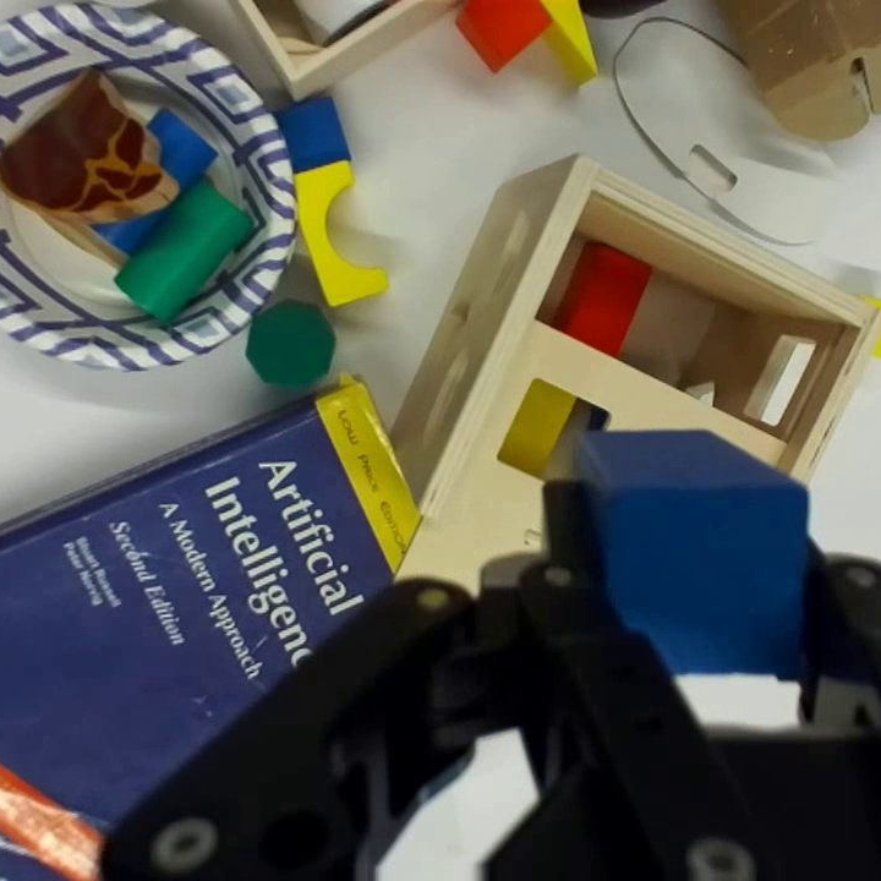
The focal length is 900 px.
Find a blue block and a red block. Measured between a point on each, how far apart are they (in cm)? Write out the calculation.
Blue block: pixel (696, 509), depth ~ 13.4 cm
Red block: pixel (609, 279), depth ~ 40.9 cm
Gap in the image plane ~ 8.8 cm
Depth gap = 40.9 - 13.4 = 27.5 cm
Total distance = sqrt(gap in the image plane**2 + depth gap**2) = sqrt(8.8**2 + 27.5**2) = 28.9 cm
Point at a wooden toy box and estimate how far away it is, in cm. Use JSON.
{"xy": [767, 326], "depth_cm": 40.2}
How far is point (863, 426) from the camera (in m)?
0.503
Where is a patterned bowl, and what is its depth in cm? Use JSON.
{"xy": [38, 285], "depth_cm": 39.3}
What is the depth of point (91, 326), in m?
0.391
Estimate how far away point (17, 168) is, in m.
0.379
